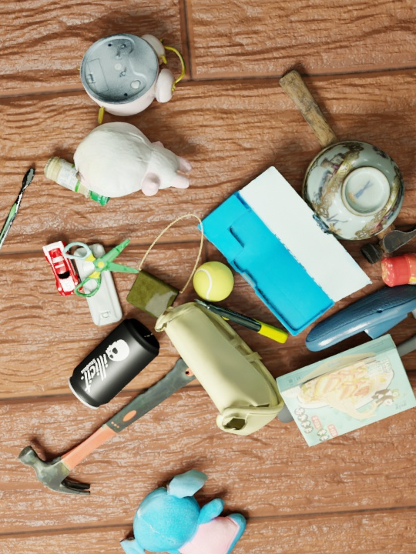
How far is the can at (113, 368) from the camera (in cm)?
115.7
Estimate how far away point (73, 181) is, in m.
1.10
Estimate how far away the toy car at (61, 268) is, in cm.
115.6
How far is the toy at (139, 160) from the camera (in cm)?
108.1
